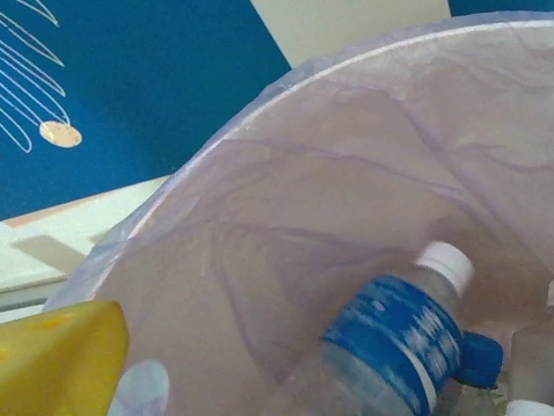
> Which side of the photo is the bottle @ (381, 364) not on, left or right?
left
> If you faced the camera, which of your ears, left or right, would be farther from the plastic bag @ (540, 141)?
right
